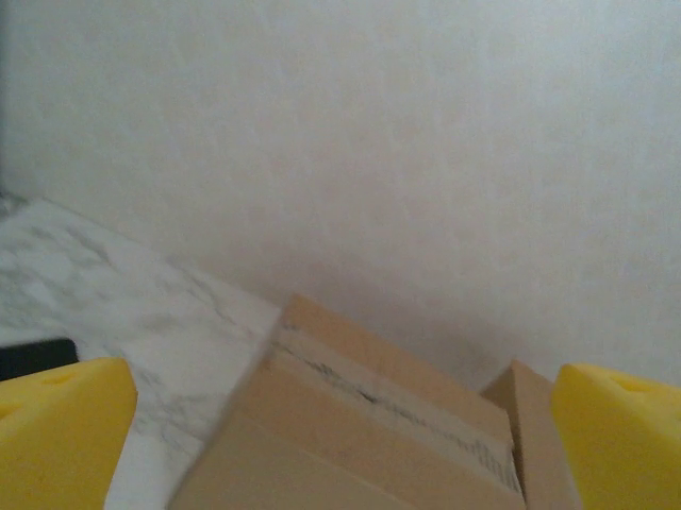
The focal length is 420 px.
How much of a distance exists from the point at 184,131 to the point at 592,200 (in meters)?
0.449

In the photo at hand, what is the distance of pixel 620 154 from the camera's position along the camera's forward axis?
0.417 m

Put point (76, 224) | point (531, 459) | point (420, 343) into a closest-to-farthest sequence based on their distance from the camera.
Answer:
point (531, 459)
point (76, 224)
point (420, 343)

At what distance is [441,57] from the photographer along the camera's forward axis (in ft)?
1.261

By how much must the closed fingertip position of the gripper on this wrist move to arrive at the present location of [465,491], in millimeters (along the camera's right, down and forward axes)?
(89, 141, 200)

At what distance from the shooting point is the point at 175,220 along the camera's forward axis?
52.1 centimetres

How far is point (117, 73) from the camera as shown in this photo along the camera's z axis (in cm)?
42.4

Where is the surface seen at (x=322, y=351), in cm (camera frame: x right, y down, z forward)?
(-1.3, 7.7, 32.9)

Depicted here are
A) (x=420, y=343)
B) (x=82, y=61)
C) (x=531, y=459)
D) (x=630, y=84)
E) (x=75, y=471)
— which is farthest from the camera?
(x=420, y=343)

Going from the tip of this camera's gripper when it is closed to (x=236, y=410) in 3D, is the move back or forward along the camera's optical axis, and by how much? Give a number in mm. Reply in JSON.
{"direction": "forward", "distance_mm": 166}

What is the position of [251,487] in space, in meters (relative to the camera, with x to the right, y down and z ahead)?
(-0.061, 0.164, 0.289)

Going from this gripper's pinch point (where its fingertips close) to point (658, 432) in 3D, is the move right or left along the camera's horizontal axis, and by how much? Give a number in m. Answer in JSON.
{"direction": "right", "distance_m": 0.049}

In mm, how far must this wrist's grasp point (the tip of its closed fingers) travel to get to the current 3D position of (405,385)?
269

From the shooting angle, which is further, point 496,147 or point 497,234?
point 497,234

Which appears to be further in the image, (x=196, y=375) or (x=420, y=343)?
(x=420, y=343)

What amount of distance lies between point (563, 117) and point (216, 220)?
0.397 m

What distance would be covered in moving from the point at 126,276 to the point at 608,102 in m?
0.548

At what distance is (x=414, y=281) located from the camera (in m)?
0.534

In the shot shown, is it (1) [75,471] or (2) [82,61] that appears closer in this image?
(1) [75,471]

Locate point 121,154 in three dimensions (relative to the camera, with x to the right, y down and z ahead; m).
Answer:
(-0.250, -0.114, 0.477)

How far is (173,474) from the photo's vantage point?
1.204 ft

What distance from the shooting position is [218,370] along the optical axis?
465 millimetres

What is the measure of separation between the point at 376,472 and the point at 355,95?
1.089ft

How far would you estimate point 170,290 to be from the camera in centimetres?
51.4

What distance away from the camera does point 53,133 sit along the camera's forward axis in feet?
1.543

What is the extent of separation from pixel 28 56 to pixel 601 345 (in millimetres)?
767

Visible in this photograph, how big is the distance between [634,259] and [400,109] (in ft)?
1.084
